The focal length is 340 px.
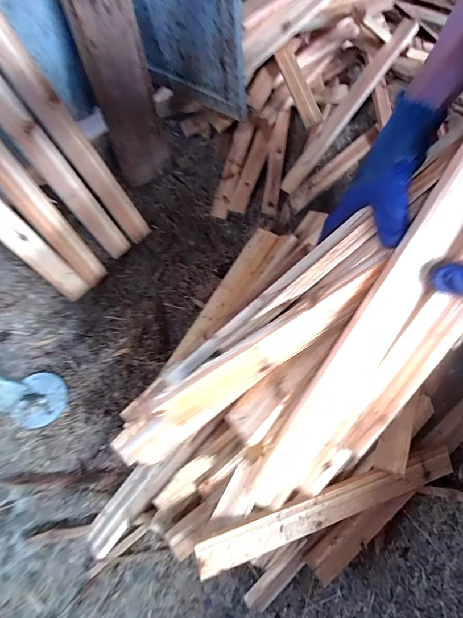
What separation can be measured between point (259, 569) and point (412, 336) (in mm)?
502

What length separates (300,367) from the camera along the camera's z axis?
411mm

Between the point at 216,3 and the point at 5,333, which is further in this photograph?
the point at 5,333

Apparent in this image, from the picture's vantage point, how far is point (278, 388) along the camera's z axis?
41.4 centimetres

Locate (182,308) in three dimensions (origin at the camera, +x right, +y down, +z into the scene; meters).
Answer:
(-0.108, 0.001, 0.807)

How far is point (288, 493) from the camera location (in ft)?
1.420

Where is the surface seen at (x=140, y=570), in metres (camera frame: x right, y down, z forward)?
(-0.160, 0.471, 0.623)

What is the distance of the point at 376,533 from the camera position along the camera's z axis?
1.888 ft

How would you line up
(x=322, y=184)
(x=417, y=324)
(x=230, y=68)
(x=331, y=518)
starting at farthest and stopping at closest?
1. (x=322, y=184)
2. (x=230, y=68)
3. (x=331, y=518)
4. (x=417, y=324)

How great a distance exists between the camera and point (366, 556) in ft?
1.986

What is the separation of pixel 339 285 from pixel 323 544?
1.622 feet

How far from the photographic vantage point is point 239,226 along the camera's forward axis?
2.902 ft

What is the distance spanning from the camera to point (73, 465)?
70.1 centimetres

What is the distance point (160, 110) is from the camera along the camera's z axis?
0.994 metres

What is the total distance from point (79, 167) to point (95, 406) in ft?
1.600

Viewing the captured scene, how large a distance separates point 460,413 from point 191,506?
556mm

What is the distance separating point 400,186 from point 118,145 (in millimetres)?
693

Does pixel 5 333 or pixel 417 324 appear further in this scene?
pixel 5 333

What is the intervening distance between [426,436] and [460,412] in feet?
0.323

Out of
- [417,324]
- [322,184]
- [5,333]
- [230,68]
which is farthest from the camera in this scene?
[322,184]

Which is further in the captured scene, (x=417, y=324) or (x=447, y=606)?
(x=447, y=606)

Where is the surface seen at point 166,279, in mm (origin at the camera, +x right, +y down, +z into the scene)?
(-149, -69, 834)

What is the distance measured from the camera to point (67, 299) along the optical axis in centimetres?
82.8
